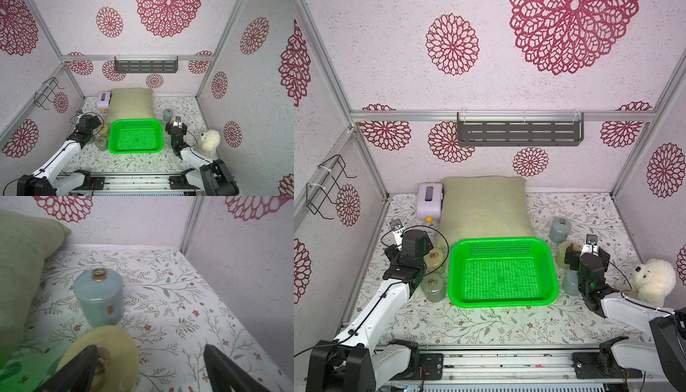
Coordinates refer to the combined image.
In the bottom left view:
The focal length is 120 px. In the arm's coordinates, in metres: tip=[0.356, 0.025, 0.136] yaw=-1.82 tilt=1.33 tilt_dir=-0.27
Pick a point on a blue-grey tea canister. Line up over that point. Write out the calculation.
Blue-grey tea canister: pixel (98, 296)
Going straight down, the gripper lands at: (143, 388)
Offset right in the image: about -0.079 m
Offset up in the image: about 0.088 m
Image right, in the arm's axes = (cos(yaw), sin(yaw)) = (cos(-1.82), sin(-1.82)) = (-0.247, -0.969)
Image up, in the arm's axes = (-sin(yaw), cos(yaw)) = (0.969, -0.247)
Move = offset right * image right + offset up * image up = -0.079 * (-0.247, -0.969) + 0.088 * (0.969, -0.247) = (0.105, 0.055) m
Goal = tip + move = (0.356, 0.025) + (0.105, 0.055) = (0.461, 0.080) m
Distance to move = sqrt(0.105^2 + 0.055^2) = 0.119 m
Already lined up (within 0.02 m)? 0.119 >= 0.02, so no
